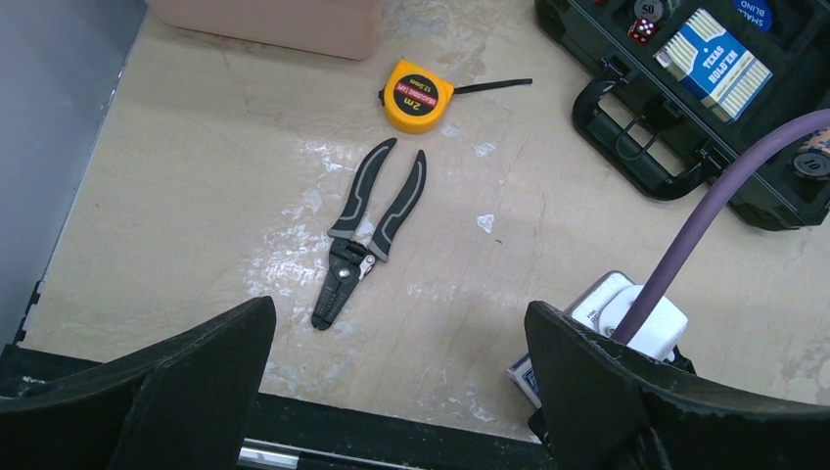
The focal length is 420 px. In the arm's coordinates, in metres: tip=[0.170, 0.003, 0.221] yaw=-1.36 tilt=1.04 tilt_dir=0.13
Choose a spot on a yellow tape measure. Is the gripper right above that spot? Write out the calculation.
Yellow tape measure: at (416, 93)
Going straight down, the gripper lands at: (376, 313)
Error right in the picture ≈ 0.029 m
Error up in the picture ≈ 0.192 m
Picture right, in the arm's axes = (cos(yaw), sin(yaw)) = (cos(-1.36), sin(-1.36)) = (0.209, -0.978)
Picture up, in the arm's axes = (-sin(yaw), cos(yaw)) = (0.978, 0.209)
Move = error right * picture right + error up * picture up = 0.029 * (0.209, -0.978) + 0.192 * (0.978, 0.209) = (0.194, 0.012) m
New position = tip + move = (0.170, 0.003) + (0.194, 0.012) = (0.364, 0.015) m
Distance to move = sqrt(0.194^2 + 0.012^2) = 0.194 m
Lined up (within 0.02 m)? 0.194 >= 0.02, so no
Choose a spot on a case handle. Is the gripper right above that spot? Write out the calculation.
Case handle: at (664, 186)
Going straight down, the gripper lands at: (376, 313)
Error right in the picture ≈ 0.266 m
Error up in the picture ≈ 0.119 m
Picture right, in the arm's axes = (cos(yaw), sin(yaw)) = (cos(-1.36), sin(-1.36)) = (0.209, -0.978)
Picture up, in the arm's axes = (-sin(yaw), cos(yaw)) = (0.978, 0.209)
Move = error right * picture right + error up * picture up = 0.266 * (0.209, -0.978) + 0.119 * (0.978, 0.209) = (0.172, -0.235) m
New position = tip + move = (0.170, 0.003) + (0.172, -0.235) = (0.342, -0.232) m
Distance to move = sqrt(0.172^2 + (-0.235)^2) = 0.291 m
Lined up (within 0.02 m)? 0.291 >= 0.02, so no
